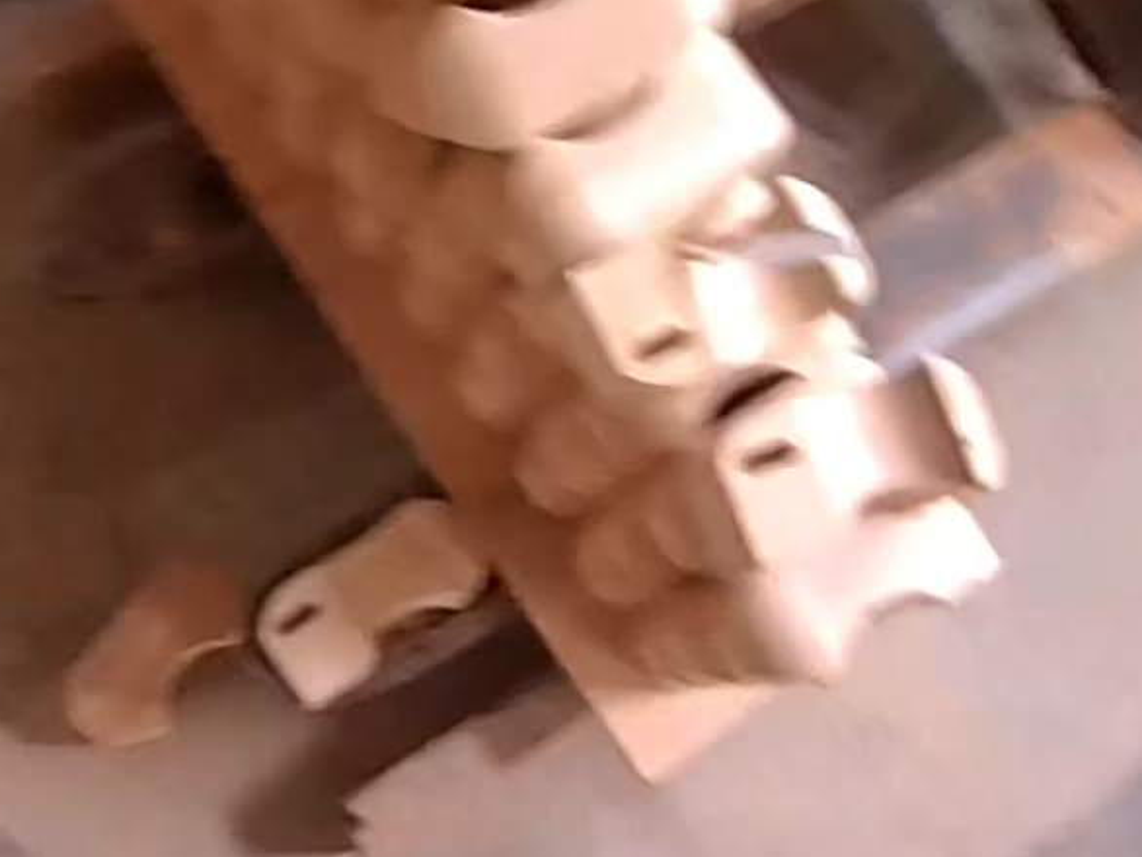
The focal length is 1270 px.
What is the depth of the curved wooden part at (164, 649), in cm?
117.5
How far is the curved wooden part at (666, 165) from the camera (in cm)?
80.3
